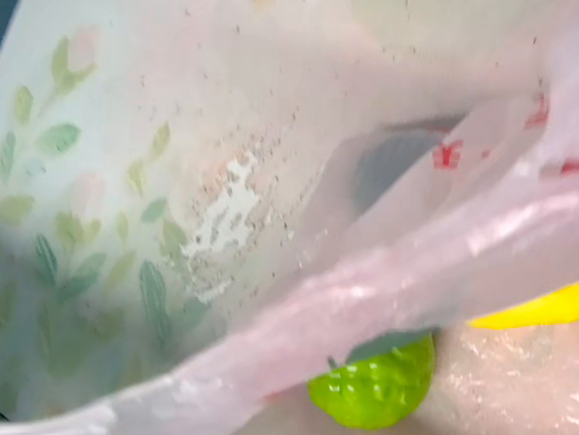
What's the difference between how far the spot at (70, 287) is and how far the bumpy green round fruit at (376, 389) is from the camera? (in centimeters) Format: JSON
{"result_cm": 23.7}

What's the difference between how far the spot at (5, 14) is and how far the spot at (480, 72) is from the camera? (in centimeters) Format: JSON
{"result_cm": 33.5}

What's the difference between how far the spot at (63, 60) is and how far the spot at (186, 243) is from the camera? (in centimeters) Format: JSON
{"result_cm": 13.5}

What's the 3D distance the spot at (276, 32) to the bumpy green round fruit at (376, 389)? (in centimeters) Format: JSON
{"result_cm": 28.4}

Give me the depth of the spot at (120, 267). (in centimeters) Format: JSON
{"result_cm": 48.9}

